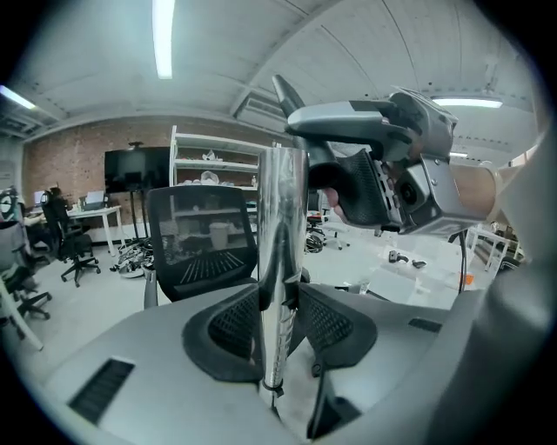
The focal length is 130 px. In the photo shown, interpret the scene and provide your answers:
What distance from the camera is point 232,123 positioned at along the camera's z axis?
106.08 inches

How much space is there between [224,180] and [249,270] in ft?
8.72

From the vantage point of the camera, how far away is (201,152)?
2.45 m

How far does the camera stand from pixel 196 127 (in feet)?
7.45

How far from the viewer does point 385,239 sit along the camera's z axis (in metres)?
3.17

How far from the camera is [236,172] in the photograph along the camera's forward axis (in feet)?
9.76

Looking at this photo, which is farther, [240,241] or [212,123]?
[212,123]

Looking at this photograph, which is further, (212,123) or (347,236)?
(347,236)

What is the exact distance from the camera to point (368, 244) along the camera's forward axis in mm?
2771

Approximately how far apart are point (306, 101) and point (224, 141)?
1989 millimetres

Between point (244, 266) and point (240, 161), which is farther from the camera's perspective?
point (240, 161)

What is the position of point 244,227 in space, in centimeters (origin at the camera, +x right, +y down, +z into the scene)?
(-18.1, 3.8, 71.0)

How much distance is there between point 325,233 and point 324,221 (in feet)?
2.32

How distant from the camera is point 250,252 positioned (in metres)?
0.70

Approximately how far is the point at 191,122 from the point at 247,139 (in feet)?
4.55

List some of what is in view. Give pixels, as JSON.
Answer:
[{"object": "wand", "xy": [280, 226]}]

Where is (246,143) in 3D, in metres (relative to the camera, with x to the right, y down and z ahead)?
(-0.596, -1.502, 2.344)

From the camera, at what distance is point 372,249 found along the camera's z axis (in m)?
2.47
